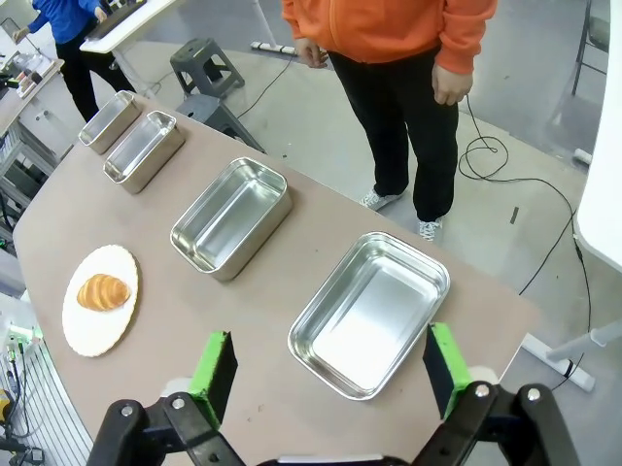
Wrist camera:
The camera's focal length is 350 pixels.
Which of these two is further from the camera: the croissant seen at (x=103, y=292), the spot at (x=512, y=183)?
the spot at (x=512, y=183)
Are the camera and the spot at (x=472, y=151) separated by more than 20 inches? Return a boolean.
true
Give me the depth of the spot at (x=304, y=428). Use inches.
about 15.5 inches
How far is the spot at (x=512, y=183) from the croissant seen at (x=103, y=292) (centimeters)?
about 152.9 centimeters
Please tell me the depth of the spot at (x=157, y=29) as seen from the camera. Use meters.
about 3.540 meters
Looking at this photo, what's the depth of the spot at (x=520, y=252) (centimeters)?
about 122.4 centimeters
